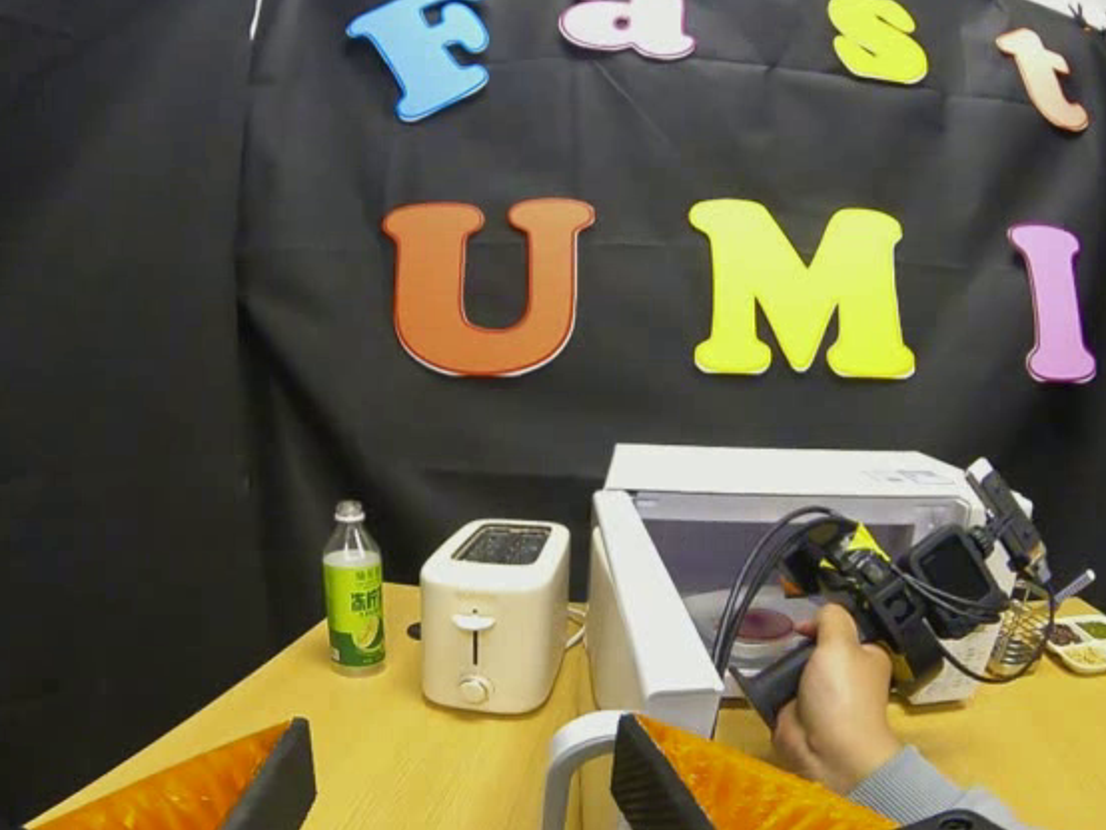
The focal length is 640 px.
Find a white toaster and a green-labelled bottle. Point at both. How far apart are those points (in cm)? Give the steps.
White toaster: pixel (494, 613), depth ≈ 53.5 cm
Green-labelled bottle: pixel (354, 589), depth ≈ 60.4 cm
Difference in the image plane ≈ 13.6 cm
Depth difference = 60.4 - 53.5 = 6.9 cm
Distance = sqrt(difference in the image plane^2 + depth difference^2) = sqrt(13.6^2 + 6.9^2) = 15.3 cm
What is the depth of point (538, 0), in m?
0.846
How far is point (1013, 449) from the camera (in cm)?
75.6
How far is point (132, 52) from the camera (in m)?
0.687
